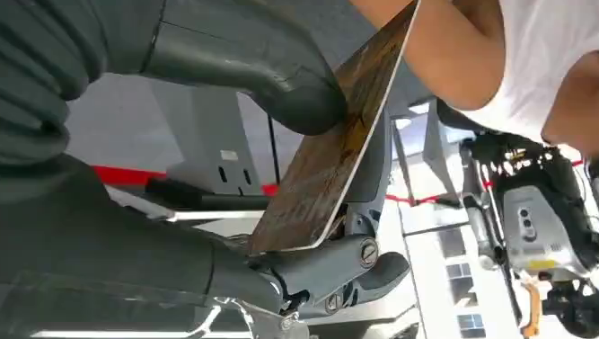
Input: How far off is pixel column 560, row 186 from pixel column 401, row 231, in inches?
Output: 128.3 in
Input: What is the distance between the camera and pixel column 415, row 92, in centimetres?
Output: 300.2 cm
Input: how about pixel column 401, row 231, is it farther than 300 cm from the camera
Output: yes
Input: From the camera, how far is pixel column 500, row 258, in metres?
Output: 1.515 m
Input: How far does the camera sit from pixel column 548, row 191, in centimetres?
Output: 134.0 cm
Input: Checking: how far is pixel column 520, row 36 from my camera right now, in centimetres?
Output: 51.5 cm
